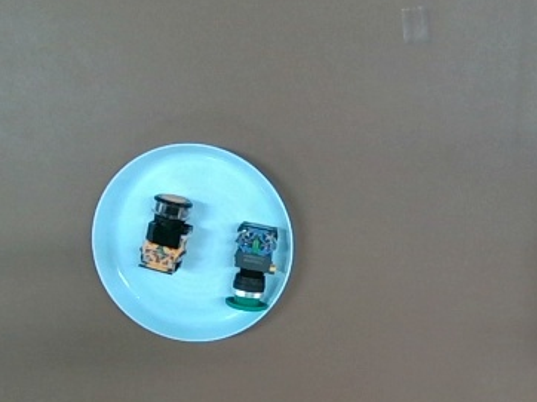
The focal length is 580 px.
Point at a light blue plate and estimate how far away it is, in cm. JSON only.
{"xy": [181, 304], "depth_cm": 55.2}
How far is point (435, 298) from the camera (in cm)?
55.1
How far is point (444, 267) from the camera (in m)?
0.545
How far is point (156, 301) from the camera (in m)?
0.551
